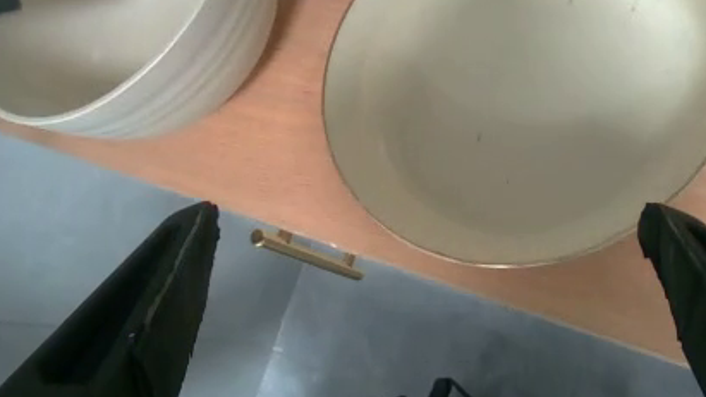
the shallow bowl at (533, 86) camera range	24.4 centimetres
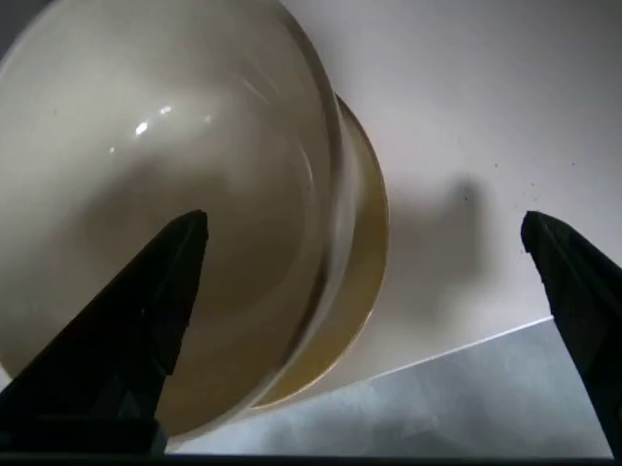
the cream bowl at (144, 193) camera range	17.2 centimetres
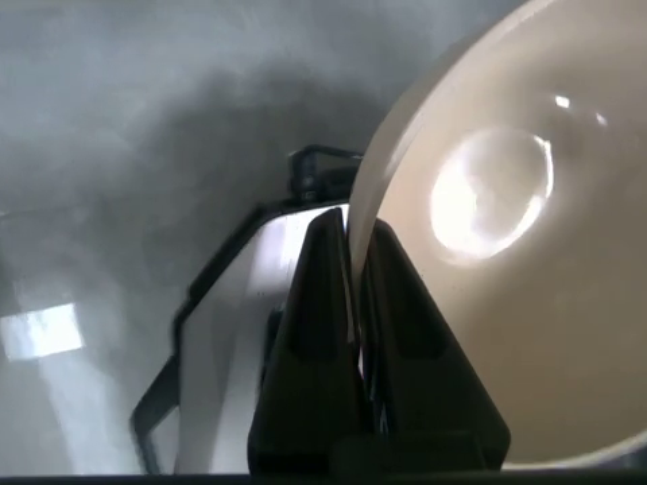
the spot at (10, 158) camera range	56.0 centimetres
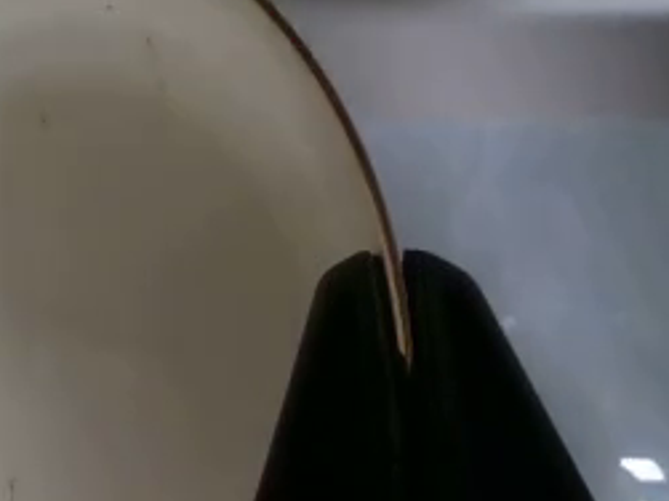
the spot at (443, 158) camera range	63.3 centimetres
